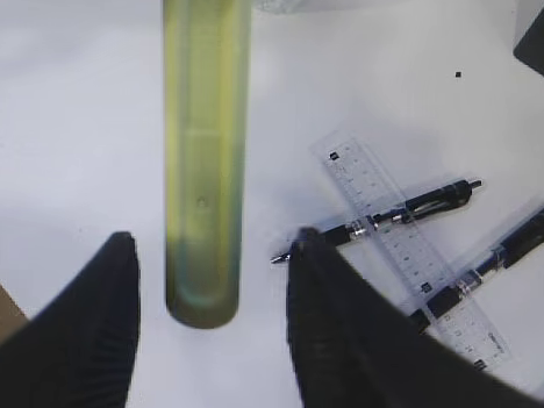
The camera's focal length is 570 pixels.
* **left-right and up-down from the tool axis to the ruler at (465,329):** Right: 157 millimetres / down: 183 millimetres
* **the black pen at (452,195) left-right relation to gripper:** Right
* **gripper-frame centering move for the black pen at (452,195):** Right: 161 millimetres / down: 123 millimetres
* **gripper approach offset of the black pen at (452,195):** 218 millimetres
